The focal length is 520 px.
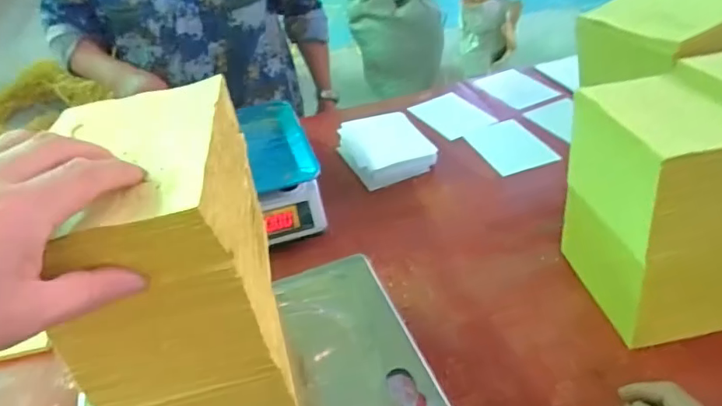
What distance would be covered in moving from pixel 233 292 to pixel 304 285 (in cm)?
23.0

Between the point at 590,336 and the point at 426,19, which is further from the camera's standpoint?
the point at 426,19

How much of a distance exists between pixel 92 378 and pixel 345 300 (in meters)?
0.246

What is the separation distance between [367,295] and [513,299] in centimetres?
21.5

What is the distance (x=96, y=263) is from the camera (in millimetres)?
272

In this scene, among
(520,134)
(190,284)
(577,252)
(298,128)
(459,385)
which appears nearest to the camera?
(190,284)

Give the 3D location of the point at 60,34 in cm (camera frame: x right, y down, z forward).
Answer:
(-58.2, -32.6, 99.8)

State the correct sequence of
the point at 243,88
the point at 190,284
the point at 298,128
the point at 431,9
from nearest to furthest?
the point at 190,284
the point at 298,128
the point at 243,88
the point at 431,9

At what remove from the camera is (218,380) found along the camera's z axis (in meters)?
0.337

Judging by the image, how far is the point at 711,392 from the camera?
50.7 centimetres

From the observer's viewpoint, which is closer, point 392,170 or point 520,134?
point 392,170

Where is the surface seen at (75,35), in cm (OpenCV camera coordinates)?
(-55.5, -32.6, 100.1)

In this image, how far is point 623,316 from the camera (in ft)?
1.842

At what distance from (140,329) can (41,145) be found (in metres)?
0.118

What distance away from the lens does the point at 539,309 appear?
2.007ft

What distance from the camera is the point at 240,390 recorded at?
1.147 feet

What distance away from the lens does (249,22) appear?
101.0 cm

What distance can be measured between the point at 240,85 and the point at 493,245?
638mm

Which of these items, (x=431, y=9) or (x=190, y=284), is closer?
(x=190, y=284)

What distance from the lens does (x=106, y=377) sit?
0.317 metres

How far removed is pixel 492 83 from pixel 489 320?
67.1 cm

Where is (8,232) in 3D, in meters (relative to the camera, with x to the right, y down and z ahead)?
(-0.153, 0.013, 0.225)

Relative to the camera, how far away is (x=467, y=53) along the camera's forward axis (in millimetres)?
2390
